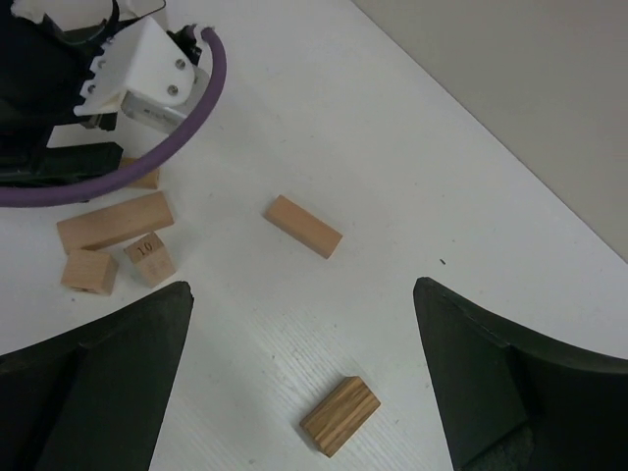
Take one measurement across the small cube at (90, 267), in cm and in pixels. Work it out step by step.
Actual span ≈ 3.1 cm
Edge pixels: (85, 291), (94, 252)
Apparent span = √((94 - 85)² + (291 - 252)²) = 40 px
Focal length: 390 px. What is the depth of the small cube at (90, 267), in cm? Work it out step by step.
Depth = focal length × actual span / apparent span = 390 × 3.1 / 40 = 30.2 cm
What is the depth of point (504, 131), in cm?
48.5
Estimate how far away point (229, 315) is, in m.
0.343
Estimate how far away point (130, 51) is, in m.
0.214
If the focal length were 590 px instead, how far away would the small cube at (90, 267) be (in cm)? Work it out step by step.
Depth = focal length × actual span / apparent span = 590 × 3.1 / 40 = 45.7 cm
